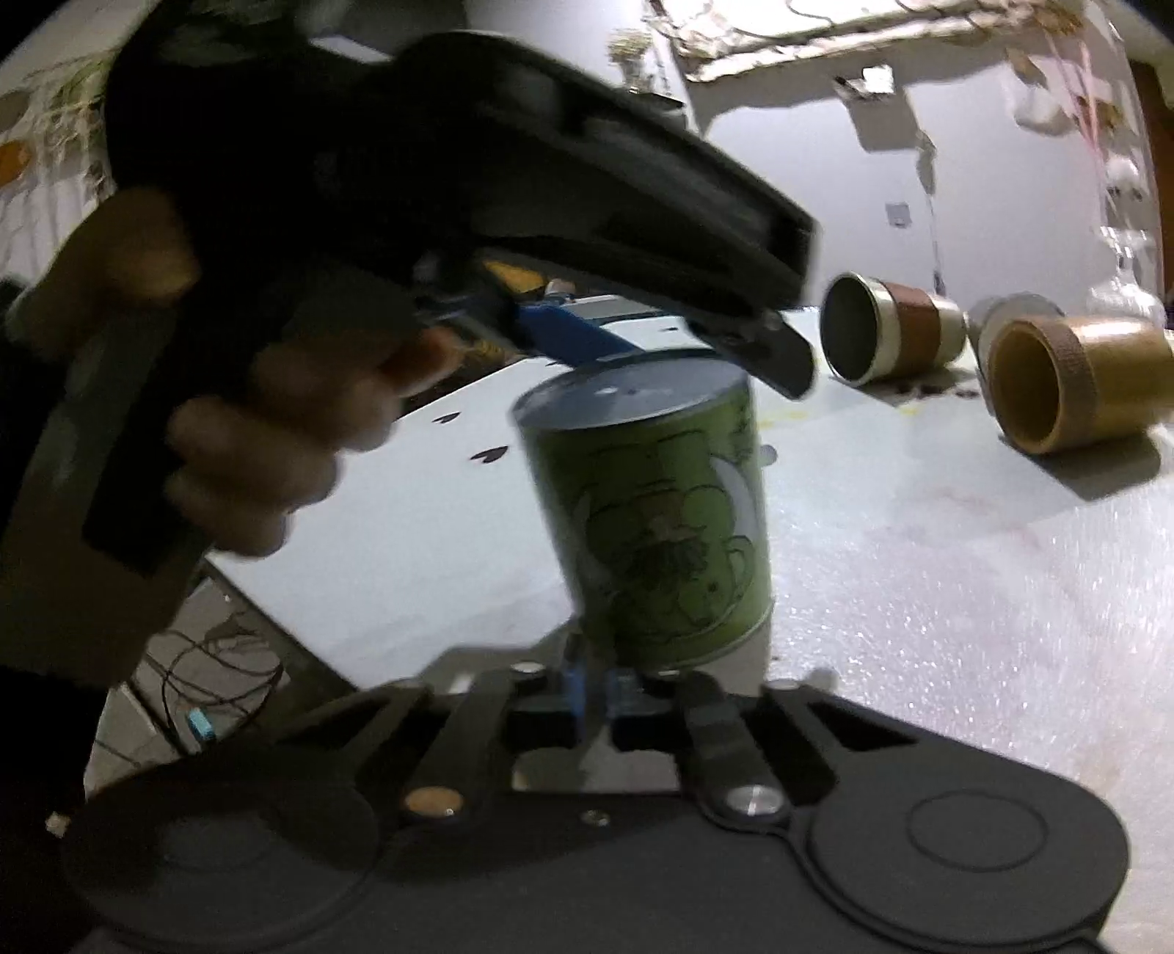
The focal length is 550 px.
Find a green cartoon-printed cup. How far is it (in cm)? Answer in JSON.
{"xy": [642, 448], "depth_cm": 13.7}
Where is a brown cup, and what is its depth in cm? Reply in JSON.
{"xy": [878, 329], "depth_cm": 31.5}
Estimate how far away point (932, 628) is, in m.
0.150
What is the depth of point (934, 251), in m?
0.945
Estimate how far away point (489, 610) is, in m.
0.218
